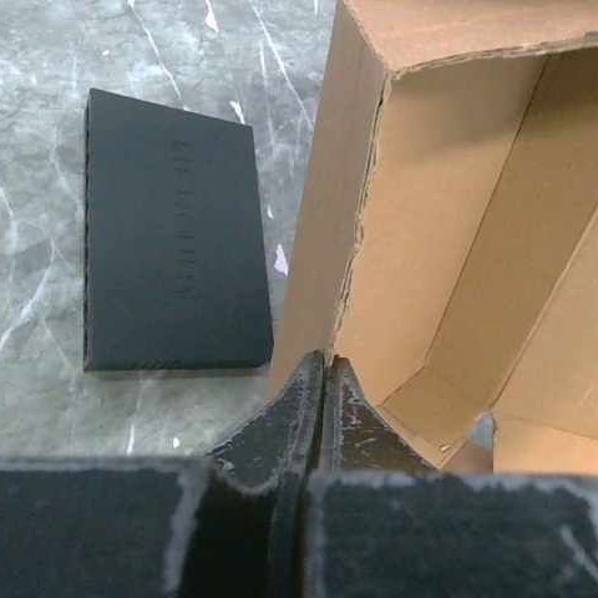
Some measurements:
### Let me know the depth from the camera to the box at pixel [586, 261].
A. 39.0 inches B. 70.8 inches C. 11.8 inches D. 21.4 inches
C

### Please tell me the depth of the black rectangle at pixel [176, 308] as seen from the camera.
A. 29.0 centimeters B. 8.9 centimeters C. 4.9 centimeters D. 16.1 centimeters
A

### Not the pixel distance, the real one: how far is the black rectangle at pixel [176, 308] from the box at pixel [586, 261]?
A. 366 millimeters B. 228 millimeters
B

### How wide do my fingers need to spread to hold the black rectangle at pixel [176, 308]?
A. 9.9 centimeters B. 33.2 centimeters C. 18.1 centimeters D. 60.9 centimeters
A

